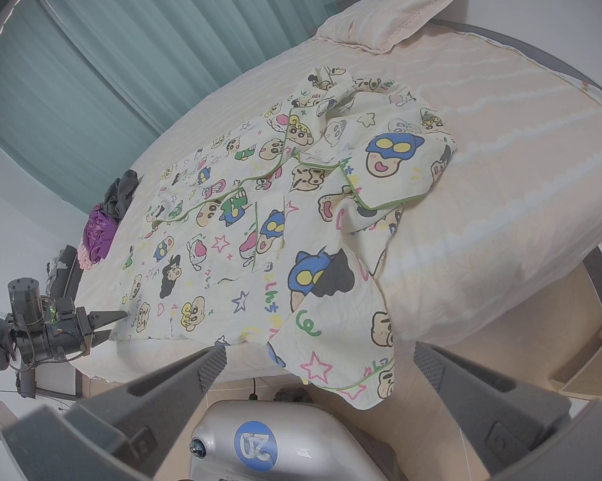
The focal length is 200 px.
pixel [164, 350] depth (from camera) ... 0.220 m
Euclidean distance pixel [201, 87] to pixel [161, 317] ... 1.703 m
farther one between pixel [256, 198] and pixel [201, 87] ... Pixel [201, 87]
pixel [192, 191] z-depth ... 0.359 m
closer to viewer pixel [161, 317] vs pixel [308, 83] ... Pixel [161, 317]
distance from pixel [308, 83] to pixel [256, 198] ... 0.245 m
